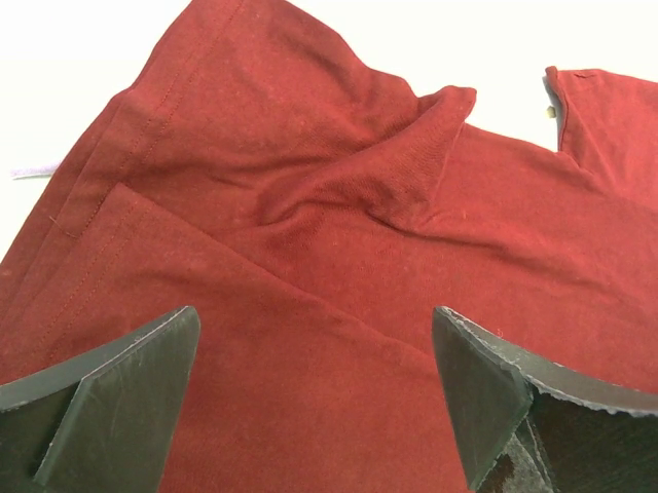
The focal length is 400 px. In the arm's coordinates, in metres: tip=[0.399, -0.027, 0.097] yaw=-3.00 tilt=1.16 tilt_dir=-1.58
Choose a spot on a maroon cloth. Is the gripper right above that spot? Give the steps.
Maroon cloth: pixel (270, 184)
Where the gripper would land: (270, 333)
Error right in the picture ~ -0.005 m
Error up in the picture ~ 0.088 m
Picture right, in the arm's axes = (cos(yaw), sin(yaw)) = (cos(-3.00), sin(-3.00)) = (-0.990, -0.141)
Picture up, in the arm's axes = (-sin(yaw), cos(yaw)) = (0.141, -0.990)
Move = error right * picture right + error up * picture up = -0.005 * (-0.990, -0.141) + 0.088 * (0.141, -0.990) = (0.017, -0.086) m
Target = tip + move = (0.399, -0.027) + (0.017, -0.086) = (0.416, -0.113) m
Length of the move = sqrt(0.017**2 + (-0.086)**2) = 0.088 m
Lined up (within 0.02 m)? 0.088 >= 0.02, so no
